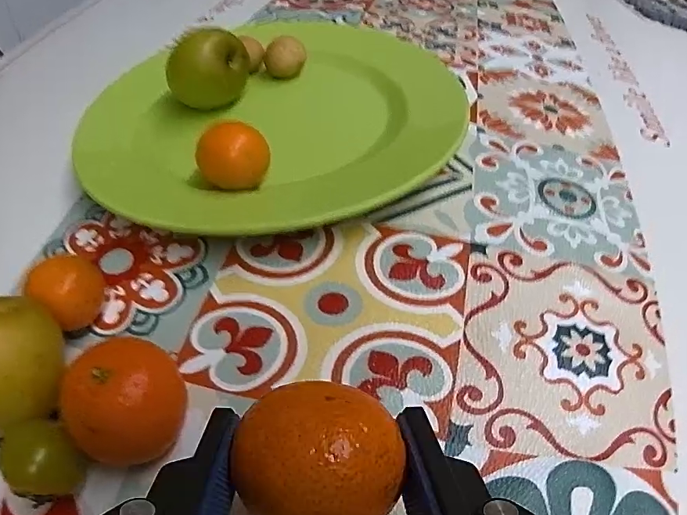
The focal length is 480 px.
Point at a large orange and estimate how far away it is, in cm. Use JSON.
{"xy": [318, 461], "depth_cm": 9.4}
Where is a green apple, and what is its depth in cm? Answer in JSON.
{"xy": [206, 70], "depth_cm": 23.9}
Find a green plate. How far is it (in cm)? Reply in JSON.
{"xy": [373, 144], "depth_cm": 23.8}
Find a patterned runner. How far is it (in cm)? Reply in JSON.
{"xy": [561, 199], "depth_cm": 21.7}
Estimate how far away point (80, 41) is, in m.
0.40
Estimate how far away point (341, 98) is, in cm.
27.0
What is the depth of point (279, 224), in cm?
18.3
